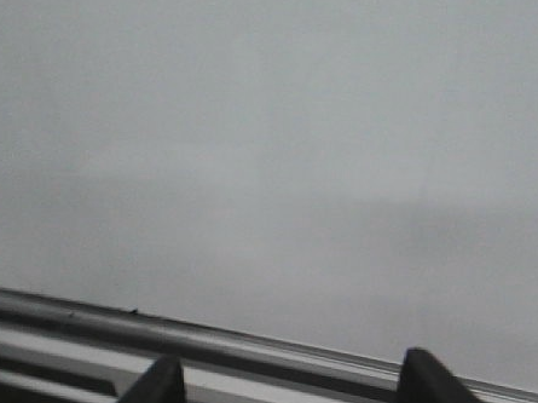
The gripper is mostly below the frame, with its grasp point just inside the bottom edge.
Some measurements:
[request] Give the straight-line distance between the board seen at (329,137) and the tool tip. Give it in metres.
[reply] 0.163 m.
